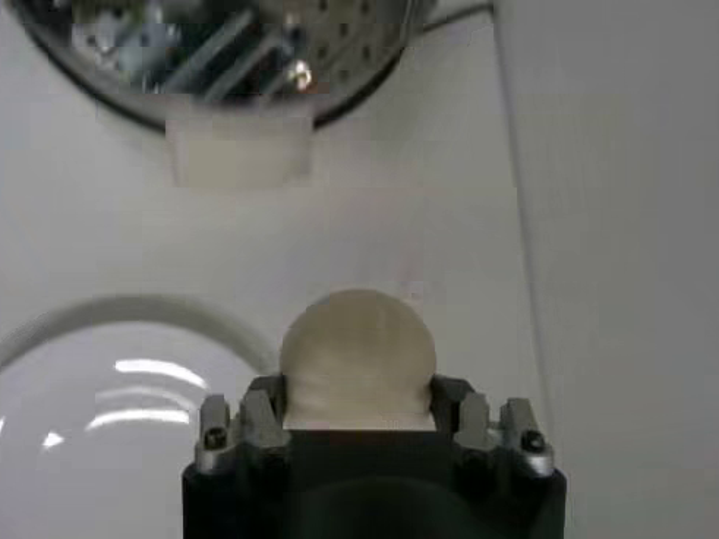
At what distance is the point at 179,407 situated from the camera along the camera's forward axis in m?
0.443

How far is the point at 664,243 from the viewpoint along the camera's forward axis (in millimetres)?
380

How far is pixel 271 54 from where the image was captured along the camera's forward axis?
13.19 inches

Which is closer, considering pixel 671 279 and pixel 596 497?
pixel 671 279

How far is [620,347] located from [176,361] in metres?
0.401

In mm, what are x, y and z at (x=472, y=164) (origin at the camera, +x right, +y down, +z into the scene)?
(121, -113, 527)

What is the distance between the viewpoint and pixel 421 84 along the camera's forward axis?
1.697 ft

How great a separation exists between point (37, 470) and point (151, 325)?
0.542 ft

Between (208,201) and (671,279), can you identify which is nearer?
(671,279)

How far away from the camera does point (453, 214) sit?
1.707ft

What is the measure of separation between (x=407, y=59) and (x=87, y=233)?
370 mm

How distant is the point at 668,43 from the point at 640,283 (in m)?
0.182

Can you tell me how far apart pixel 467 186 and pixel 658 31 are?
0.210m

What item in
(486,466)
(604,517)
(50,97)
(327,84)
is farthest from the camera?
(604,517)

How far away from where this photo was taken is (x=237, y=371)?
0.444m

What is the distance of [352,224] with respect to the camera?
0.495 metres

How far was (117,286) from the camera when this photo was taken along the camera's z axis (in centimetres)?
43.9

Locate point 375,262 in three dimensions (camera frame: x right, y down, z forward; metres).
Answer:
(0.016, -0.007, 0.499)

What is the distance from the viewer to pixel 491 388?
0.524 meters

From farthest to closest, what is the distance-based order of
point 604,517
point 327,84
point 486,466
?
point 604,517 → point 327,84 → point 486,466

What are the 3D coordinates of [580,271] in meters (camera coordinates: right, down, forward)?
(0.213, 0.002, 0.474)

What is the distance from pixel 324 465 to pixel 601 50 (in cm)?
42.7

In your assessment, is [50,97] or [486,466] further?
[50,97]
